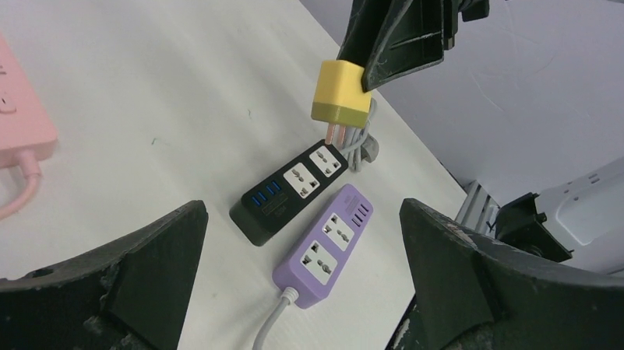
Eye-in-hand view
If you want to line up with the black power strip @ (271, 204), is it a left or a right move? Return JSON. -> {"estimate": "left"}
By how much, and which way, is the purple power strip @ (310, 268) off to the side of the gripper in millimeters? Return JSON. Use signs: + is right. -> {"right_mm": 5}
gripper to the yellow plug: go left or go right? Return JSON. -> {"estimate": "right"}
